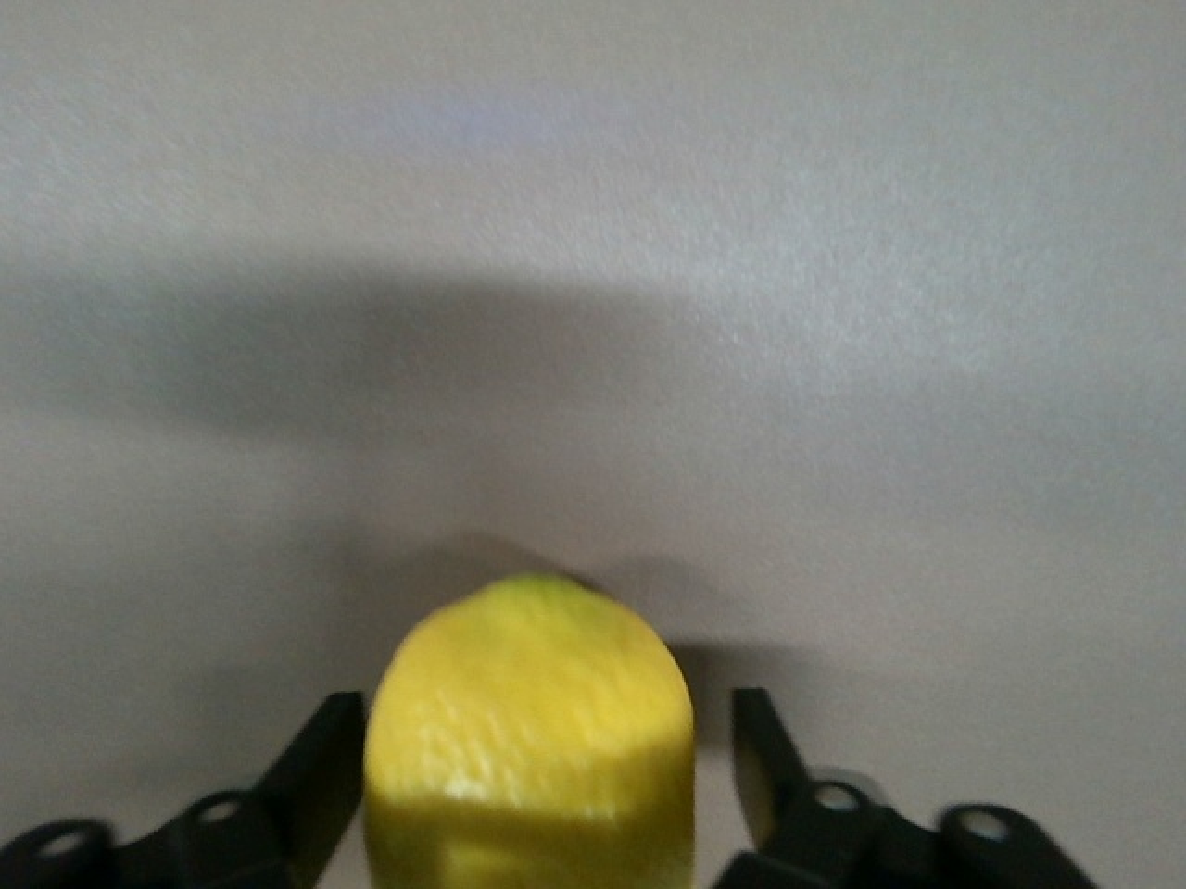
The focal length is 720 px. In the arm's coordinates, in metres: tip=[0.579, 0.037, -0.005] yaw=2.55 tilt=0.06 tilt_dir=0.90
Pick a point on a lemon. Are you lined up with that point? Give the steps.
Lemon: pixel (527, 739)
Going straight down, the gripper lands at: (550, 708)
Error right in the image ≈ 0.000 m
Error up in the image ≈ 0.023 m, after correcting for the viewing angle (in raw pixels, the point is below the landing spot)
Image right, in the arm's axes = (cos(yaw), sin(yaw)) = (cos(2.55), sin(2.55)) = (-0.830, 0.558)
Image up, in the arm's axes = (-sin(yaw), cos(yaw)) = (-0.558, -0.830)
Move = error right · image right + error up · image up = 0.000 · (-0.830, 0.558) + 0.023 · (-0.558, -0.830) = (-0.013, -0.019) m
Goal = tip + move = (0.579, 0.037) + (-0.013, -0.019) = (0.566, 0.018) m
Distance to move = √((-0.013)² + (-0.019)²) = 0.023 m
Lined up (within 0.02 m)? 0.023 ≥ 0.02, so no
